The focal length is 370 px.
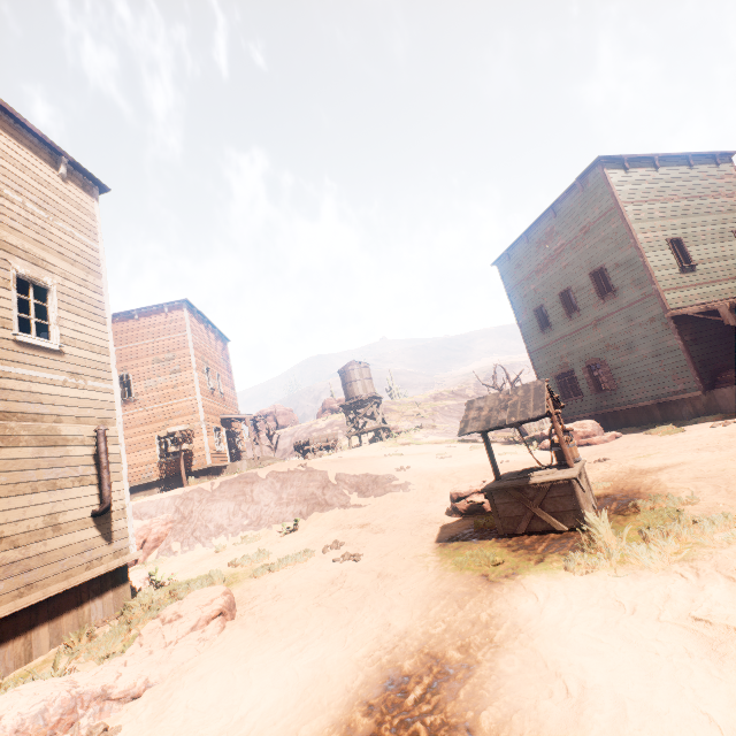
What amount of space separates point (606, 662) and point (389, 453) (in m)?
18.0

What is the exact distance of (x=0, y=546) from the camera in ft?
19.7

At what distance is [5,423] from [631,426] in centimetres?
2087

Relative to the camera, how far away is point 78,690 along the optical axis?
3.78 m

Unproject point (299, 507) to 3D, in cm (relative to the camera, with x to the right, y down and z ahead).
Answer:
(-252, 515, 1356)

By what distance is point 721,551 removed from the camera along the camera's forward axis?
3818 millimetres

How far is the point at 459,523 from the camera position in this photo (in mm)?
7727

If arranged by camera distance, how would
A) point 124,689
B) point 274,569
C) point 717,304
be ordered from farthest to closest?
1. point 717,304
2. point 274,569
3. point 124,689

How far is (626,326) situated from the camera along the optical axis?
15.8 metres

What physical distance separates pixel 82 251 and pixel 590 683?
1247cm

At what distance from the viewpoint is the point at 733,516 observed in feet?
14.7

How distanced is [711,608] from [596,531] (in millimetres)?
1604

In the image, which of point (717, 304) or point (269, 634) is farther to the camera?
point (717, 304)

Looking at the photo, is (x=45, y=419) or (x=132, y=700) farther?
(x=45, y=419)

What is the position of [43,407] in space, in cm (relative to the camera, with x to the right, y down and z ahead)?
(-648, 79, 734)

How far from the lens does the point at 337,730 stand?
2.78 metres

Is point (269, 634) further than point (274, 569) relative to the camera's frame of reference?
No

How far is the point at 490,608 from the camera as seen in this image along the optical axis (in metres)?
3.96

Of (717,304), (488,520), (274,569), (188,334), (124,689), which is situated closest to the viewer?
(124,689)

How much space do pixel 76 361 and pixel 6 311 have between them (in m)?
1.62

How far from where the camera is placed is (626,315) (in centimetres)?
1566

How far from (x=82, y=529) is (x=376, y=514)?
24.1 ft

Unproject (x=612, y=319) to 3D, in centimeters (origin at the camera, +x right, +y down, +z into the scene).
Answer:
(1082, -216, 1630)
